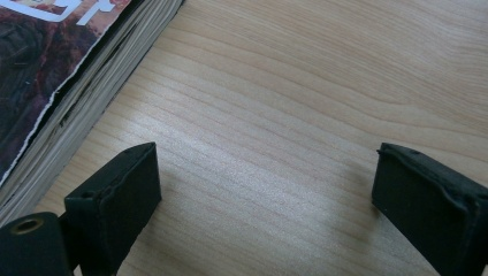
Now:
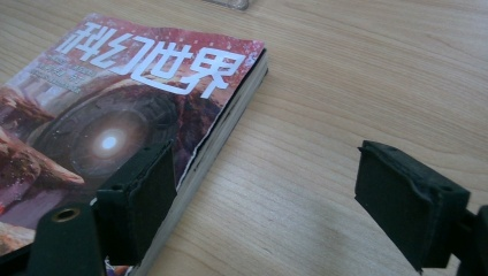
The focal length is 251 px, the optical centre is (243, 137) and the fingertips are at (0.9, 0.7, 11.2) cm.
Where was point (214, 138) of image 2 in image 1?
[94, 82]
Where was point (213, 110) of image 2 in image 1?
[88, 41]
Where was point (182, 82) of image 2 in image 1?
[57, 5]
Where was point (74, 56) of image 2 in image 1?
out of view
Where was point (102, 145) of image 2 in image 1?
out of view
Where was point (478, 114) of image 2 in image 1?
[429, 58]
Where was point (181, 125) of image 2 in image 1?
[43, 63]
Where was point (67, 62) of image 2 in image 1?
out of view
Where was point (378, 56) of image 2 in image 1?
out of view
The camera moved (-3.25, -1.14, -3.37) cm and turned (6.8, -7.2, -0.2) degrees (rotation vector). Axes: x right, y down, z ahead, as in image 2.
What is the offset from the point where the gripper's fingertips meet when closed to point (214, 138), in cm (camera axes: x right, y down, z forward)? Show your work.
In image 1: (94, 82)
Lens distortion: small
Without the rotation = (94, 82) rotated by (-6.8, 7.2, 0.2) degrees = (136, 115)
Disparity in x = 136 - 214 = -78 px
Pixels from centre = 136 - 243 = -107 px
Depth = (focal length * move right - pixels from centre * move ahead) / disparity = (251 * (-3.25) - (-107) * (-3.37)) / (-78) = (-815.75 - 360.59) / (-78) = -1176.34 / (-78) = 15.1 cm
Right of the camera = (x - centre x) * depth / focal length = (214 - 243) * 15.1 / 251 = -1.7 cm
Down from the camera = (y - centre y) * depth / focal length = (138 - 137) * 15.1 / 251 = 0.1 cm
From the fingertips = (right, down, depth) - fingertips = (-1.7, 0.1, 15.1) - (0.9, 0.7, 11.2) = (-2.6, -0.6, 3.9) cm
Would the fingertips close on that exact spot? no
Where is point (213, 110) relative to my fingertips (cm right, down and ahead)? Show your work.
In image 1: (88, 41)
Lens distortion: small
Without the rotation = (88, 41) rotated by (-6.8, 7.2, 0.2) degrees = (133, 78)
Disparity in x = 133 - 213 = -80 px
Pixels from centre = 133 - 243 = -110 px
Depth = (focal length * move right - pixels from centre * move ahead) / disparity = (251 * (-3.25) - (-110) * (-3.37)) / (-80) = (-815.75 - 370.7) / (-80) = -1186.45 / (-80) = 14.8 cm
Right of the camera = (x - centre x) * depth / focal length = (213 - 243) * 14.8 / 251 = -1.8 cm
Down from the camera = (y - centre y) * depth / focal length = (110 - 137) * 14.8 / 251 = -1.6 cm
From the fingertips = (right, down, depth) - fingertips = (-1.8, -1.6, 14.8) - (0.9, 0.7, 11.2) = (-2.7, -2.3, 3.6) cm
Would the fingertips close on that exact spot? no
